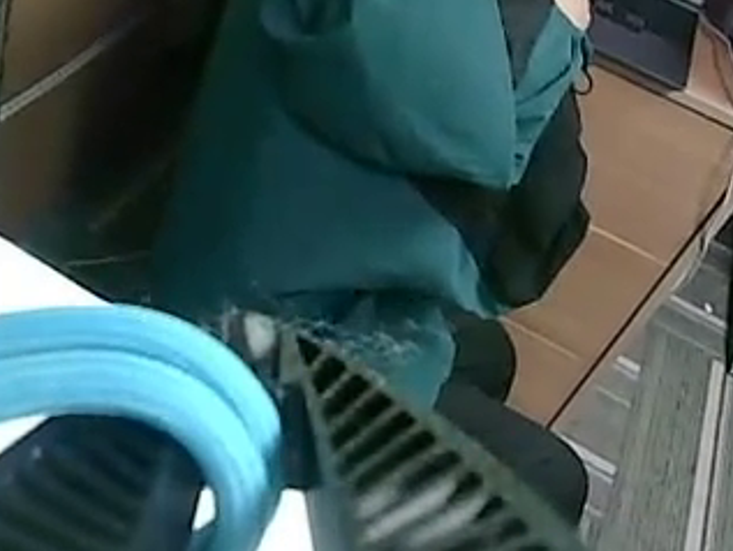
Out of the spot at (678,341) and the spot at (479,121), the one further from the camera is the spot at (678,341).
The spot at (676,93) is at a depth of 1.3 metres.
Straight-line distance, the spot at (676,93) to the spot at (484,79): 0.5 metres.
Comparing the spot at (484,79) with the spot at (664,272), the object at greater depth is the spot at (664,272).
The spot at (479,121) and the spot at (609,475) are 1.1 metres apart.
